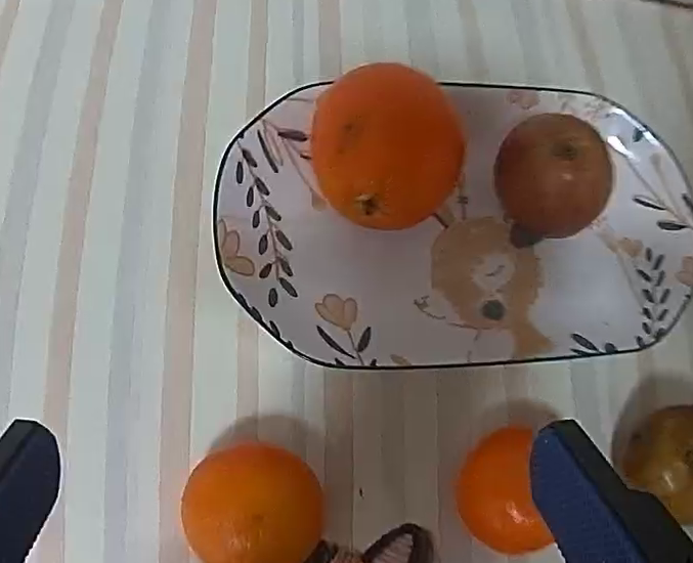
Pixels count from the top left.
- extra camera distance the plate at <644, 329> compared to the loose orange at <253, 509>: 6 cm
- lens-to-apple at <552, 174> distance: 29 cm
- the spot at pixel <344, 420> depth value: 31 cm
